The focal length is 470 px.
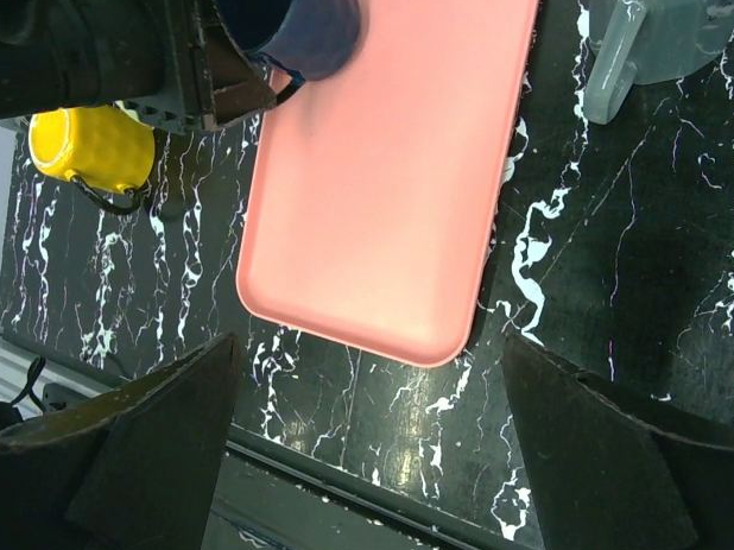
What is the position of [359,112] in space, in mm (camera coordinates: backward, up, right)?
(-382, 133, -6)

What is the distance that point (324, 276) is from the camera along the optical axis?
392 mm

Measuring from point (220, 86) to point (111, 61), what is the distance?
7.6 centimetres

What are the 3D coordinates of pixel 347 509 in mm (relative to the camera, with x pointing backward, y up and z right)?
(-374, -191, -16)

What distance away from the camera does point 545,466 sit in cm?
11.0

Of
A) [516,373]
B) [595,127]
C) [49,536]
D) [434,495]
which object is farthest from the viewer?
[434,495]

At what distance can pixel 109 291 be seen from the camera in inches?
21.09

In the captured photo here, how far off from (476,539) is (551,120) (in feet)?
0.975

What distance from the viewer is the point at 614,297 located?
11.36 inches

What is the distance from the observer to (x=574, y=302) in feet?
0.984

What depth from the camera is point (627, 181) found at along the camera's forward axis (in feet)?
0.944

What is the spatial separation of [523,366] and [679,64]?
0.239m

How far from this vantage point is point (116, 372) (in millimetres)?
525

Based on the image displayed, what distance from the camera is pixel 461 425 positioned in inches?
13.08

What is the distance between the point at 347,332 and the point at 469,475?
5.58 inches

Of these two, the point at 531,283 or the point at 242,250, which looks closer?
the point at 531,283

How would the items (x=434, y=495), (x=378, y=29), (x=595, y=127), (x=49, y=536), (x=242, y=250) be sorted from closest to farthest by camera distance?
(x=49, y=536)
(x=595, y=127)
(x=434, y=495)
(x=378, y=29)
(x=242, y=250)

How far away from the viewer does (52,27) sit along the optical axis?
220mm

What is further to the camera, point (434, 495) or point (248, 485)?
point (248, 485)

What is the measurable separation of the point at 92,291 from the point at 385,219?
0.392m

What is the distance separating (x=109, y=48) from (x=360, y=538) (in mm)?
372

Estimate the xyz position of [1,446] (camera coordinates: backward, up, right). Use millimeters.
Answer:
(-64, -23, -50)

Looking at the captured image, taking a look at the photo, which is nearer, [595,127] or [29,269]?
[595,127]
